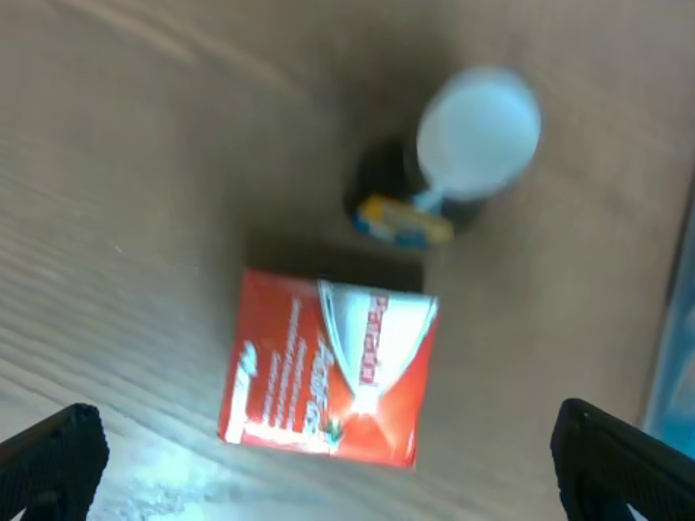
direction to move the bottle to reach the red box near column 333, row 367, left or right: left
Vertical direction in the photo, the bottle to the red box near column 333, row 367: down.
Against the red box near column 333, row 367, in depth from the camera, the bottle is closer.
